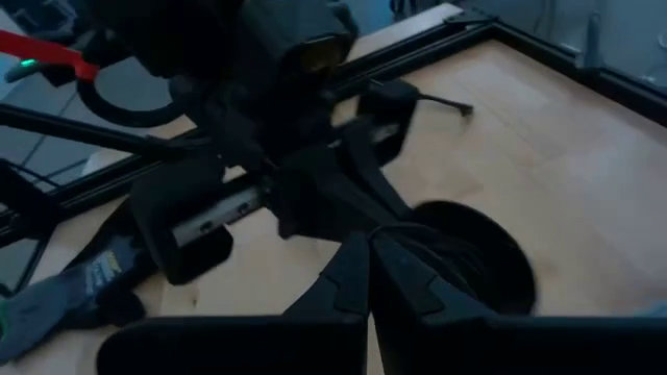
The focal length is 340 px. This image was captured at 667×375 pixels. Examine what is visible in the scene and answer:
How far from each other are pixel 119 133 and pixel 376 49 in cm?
39.9

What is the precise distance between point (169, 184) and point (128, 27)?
0.09 meters

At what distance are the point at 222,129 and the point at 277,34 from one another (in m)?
0.07

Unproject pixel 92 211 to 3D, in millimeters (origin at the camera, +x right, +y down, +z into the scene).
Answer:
(-366, 35, 502)

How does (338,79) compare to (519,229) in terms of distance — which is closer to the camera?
(519,229)

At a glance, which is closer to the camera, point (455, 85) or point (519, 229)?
point (519, 229)

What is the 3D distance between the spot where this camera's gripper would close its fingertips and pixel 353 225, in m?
0.06

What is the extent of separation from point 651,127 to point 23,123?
692mm

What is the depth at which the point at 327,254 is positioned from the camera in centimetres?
32.7

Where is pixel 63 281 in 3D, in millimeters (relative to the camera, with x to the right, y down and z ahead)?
(-309, 105, 378)

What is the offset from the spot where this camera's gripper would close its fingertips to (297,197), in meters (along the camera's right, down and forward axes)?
(-0.031, -0.014, 0.066)

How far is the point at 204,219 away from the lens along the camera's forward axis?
15.7cm

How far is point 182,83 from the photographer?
214 millimetres

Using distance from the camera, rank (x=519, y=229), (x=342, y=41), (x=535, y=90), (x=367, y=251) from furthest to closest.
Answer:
(x=535, y=90), (x=519, y=229), (x=342, y=41), (x=367, y=251)

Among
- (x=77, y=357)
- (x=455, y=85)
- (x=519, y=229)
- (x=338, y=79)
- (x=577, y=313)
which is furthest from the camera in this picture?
(x=338, y=79)

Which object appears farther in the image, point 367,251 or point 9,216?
point 9,216

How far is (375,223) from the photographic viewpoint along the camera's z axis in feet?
0.54

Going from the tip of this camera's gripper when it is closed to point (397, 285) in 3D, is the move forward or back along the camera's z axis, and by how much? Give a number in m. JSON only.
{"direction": "back", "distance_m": 0.039}

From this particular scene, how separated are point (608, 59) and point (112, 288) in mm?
592

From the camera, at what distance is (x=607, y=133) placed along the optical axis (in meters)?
0.33

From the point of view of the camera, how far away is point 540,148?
338 millimetres

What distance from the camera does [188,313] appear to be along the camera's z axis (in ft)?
1.07

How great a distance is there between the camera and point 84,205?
0.51 m

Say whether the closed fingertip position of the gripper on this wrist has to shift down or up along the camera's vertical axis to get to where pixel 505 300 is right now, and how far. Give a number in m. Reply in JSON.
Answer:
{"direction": "down", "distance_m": 0.025}

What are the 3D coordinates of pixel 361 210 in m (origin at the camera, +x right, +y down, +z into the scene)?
(0.012, 0.011, 0.165)

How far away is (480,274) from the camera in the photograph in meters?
0.13
